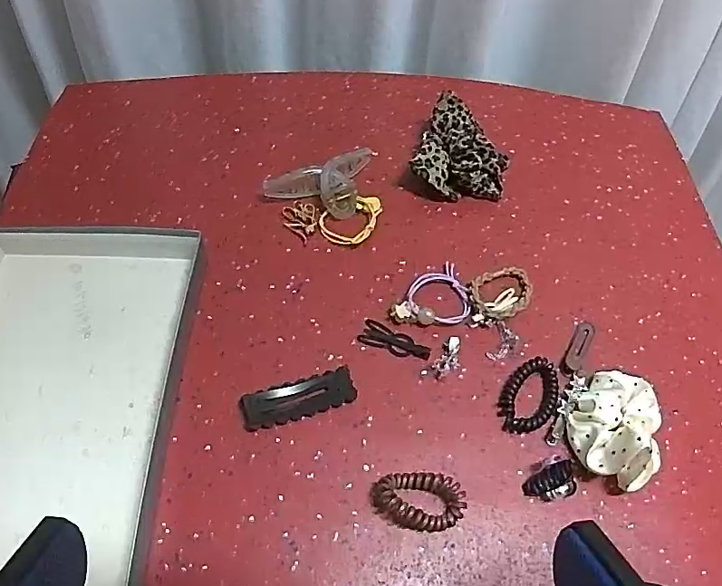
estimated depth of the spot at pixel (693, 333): 46.6cm.
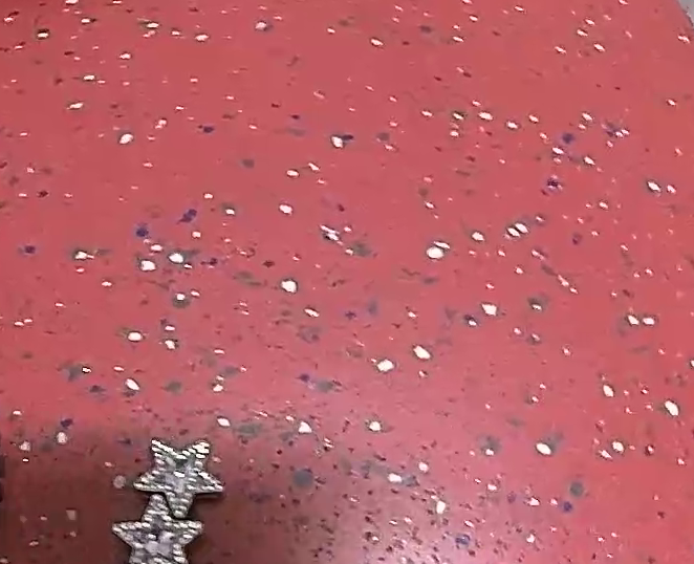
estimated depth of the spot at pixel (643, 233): 17.4cm.
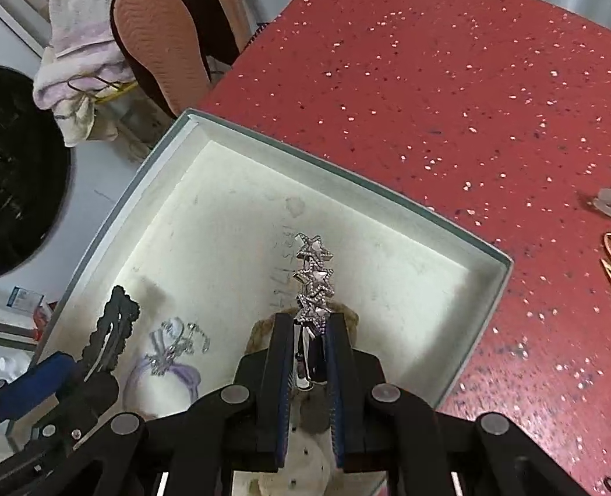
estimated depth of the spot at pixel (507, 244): 16.7cm.
